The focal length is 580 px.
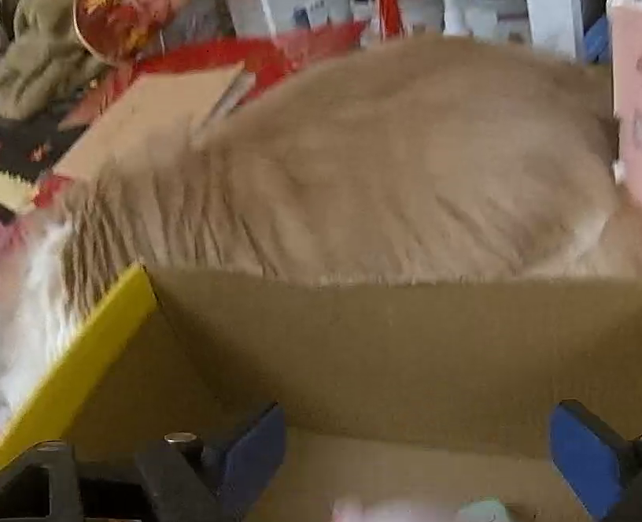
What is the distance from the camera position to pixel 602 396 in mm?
208

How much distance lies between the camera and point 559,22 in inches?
16.26

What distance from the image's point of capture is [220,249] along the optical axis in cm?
35.9

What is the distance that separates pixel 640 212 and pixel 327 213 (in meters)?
0.200

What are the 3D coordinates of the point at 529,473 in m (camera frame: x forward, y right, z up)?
(0.251, 0.096, -0.101)

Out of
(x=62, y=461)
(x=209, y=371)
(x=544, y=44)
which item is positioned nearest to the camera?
(x=62, y=461)

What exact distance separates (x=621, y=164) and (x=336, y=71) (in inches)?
8.19

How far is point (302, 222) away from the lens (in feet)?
1.167

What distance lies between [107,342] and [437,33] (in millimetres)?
314

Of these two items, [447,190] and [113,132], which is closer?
[447,190]

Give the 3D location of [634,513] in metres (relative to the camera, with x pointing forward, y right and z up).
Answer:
(0.063, 0.040, -0.033)

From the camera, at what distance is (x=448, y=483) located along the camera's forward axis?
0.262 metres

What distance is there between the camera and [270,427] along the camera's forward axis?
0.122 metres

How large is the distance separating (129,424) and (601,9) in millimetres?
472

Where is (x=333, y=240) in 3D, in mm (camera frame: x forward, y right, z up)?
(347, 8, 12)

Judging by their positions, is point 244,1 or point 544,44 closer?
point 544,44

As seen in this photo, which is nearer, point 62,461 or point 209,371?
point 62,461

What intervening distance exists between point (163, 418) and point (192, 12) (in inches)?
29.66

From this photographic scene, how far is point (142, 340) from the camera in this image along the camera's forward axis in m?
0.275

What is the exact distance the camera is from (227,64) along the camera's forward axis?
0.668m

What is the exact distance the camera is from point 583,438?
0.102m

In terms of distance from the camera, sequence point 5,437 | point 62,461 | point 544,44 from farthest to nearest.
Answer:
point 544,44
point 5,437
point 62,461

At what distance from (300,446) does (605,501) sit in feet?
0.767
